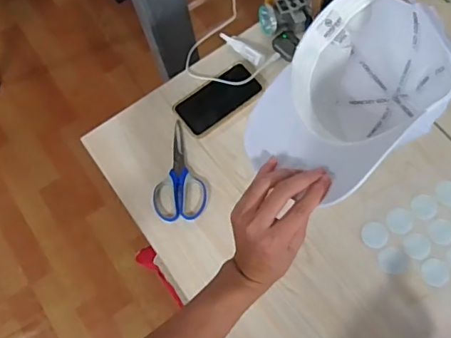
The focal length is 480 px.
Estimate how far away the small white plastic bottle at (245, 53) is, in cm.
90.4
